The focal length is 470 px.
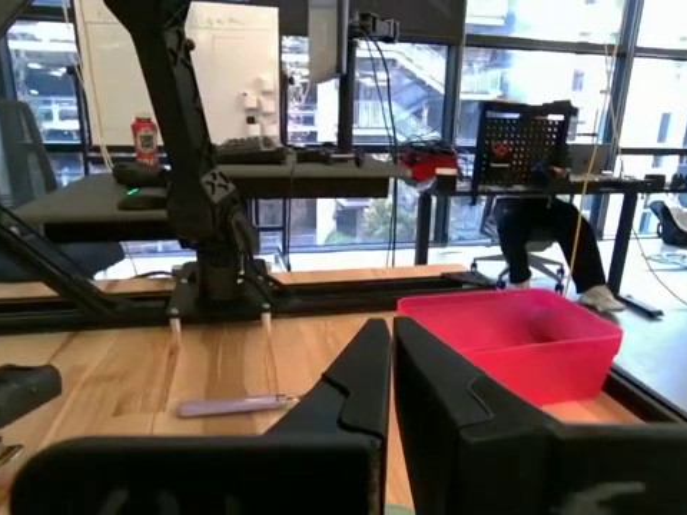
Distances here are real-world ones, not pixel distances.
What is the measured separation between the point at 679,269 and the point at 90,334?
13.708 feet

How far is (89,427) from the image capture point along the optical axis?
0.376 meters

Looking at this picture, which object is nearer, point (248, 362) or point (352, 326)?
point (248, 362)

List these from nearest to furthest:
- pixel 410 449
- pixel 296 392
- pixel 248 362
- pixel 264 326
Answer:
pixel 410 449 < pixel 296 392 < pixel 248 362 < pixel 264 326

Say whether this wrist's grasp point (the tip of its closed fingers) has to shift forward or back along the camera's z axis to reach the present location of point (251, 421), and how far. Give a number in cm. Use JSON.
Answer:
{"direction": "forward", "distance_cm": 28.3}

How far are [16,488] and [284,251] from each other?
11.409 ft

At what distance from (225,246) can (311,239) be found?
302.0 centimetres

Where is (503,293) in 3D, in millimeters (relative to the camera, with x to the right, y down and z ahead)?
(178, 41, 516)

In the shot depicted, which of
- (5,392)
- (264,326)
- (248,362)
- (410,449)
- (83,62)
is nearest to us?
(410,449)

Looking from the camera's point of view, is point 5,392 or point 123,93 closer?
point 5,392

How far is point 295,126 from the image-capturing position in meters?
3.207

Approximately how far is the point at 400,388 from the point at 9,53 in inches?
145.05

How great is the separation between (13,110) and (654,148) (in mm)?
4515

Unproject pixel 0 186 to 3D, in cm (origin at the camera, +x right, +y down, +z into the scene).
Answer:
(-145.6, -30.1, 195.0)

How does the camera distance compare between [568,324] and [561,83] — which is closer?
[568,324]

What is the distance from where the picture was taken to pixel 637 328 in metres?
2.584

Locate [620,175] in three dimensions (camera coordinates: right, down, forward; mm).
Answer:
(1559, -463, 2584)

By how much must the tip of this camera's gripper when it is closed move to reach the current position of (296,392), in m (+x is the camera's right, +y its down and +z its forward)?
(-0.054, 0.108, 0.324)

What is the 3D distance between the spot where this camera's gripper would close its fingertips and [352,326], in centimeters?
46.7

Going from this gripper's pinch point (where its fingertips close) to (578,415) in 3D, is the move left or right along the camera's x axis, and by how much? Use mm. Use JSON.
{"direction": "right", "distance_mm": 198}

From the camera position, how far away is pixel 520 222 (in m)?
2.902

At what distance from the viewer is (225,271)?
1.879 feet

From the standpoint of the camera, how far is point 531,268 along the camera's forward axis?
3.238 metres

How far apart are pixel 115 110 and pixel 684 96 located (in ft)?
14.366

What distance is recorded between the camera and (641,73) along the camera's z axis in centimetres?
370.0

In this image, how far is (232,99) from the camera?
2939mm

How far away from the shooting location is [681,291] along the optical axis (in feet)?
10.223
